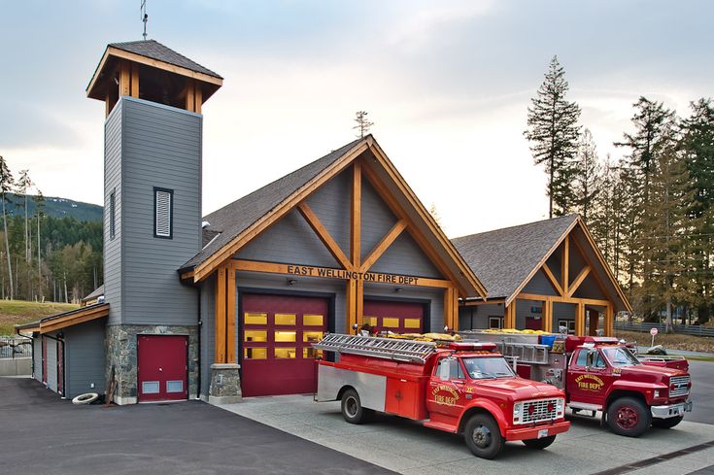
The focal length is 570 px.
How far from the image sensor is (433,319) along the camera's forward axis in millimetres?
22469

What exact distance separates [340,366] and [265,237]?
5620mm

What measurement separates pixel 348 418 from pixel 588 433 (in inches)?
234

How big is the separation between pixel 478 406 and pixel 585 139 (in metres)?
59.7

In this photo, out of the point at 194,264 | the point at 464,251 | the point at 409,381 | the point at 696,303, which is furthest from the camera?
the point at 696,303

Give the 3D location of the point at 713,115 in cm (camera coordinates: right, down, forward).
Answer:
(3775, -1296, 6044)

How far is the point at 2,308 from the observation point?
2338 inches

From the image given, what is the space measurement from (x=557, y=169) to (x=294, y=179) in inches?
1718

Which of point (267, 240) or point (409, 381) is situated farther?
point (267, 240)

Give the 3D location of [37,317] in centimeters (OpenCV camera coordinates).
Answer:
(-3269, 815, 5838)

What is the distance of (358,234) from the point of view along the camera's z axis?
64.7ft

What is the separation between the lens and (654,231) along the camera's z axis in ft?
178

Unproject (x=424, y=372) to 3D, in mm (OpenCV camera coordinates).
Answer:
(1488, 2998, 12672)

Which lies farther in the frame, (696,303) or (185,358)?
(696,303)

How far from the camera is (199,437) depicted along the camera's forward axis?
12352 mm

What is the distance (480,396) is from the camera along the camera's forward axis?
37.4 ft

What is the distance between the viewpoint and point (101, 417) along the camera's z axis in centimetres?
1466

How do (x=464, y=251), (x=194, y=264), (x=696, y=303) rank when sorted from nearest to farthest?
(x=194, y=264)
(x=464, y=251)
(x=696, y=303)

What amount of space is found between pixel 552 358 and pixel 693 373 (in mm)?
19295

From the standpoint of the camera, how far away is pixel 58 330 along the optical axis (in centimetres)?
1864

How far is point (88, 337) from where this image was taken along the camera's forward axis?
18438 millimetres

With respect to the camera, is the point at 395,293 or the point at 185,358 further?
the point at 395,293

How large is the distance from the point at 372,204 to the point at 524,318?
1142cm
